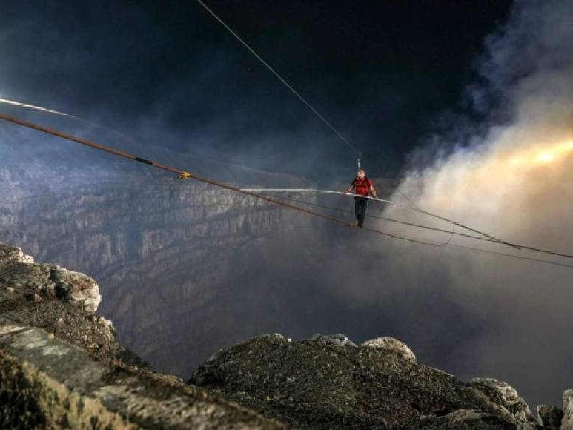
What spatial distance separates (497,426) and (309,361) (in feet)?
11.1

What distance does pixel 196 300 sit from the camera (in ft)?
193

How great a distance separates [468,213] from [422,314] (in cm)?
2003

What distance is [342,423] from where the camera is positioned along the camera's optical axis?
4485mm

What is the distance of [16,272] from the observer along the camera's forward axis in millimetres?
8552

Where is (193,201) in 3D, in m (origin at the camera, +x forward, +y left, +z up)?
(66.00, 19.19, 2.79)

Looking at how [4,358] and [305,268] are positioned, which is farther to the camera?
[305,268]

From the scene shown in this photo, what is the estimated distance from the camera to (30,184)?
151ft

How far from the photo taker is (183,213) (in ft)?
211

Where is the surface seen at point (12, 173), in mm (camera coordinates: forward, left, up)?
(44488, 37717, 5638)

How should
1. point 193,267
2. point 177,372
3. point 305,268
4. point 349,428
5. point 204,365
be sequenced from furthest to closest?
point 305,268 → point 193,267 → point 177,372 → point 204,365 → point 349,428

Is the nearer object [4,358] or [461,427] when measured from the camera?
[4,358]

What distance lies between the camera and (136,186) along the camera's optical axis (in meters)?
60.3

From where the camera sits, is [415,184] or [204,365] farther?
[415,184]

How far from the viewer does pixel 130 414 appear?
1370 millimetres

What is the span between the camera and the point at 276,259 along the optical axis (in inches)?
2900

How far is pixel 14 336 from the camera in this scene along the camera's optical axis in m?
1.86

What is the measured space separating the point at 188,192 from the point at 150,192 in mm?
7405

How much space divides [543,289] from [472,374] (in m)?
19.9

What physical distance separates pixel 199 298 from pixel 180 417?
61.9 m

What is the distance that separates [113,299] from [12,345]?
55089 millimetres

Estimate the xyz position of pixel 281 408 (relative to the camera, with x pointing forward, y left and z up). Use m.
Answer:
(4.75, 0.08, -2.88)

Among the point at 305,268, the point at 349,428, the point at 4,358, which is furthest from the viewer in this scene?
the point at 305,268
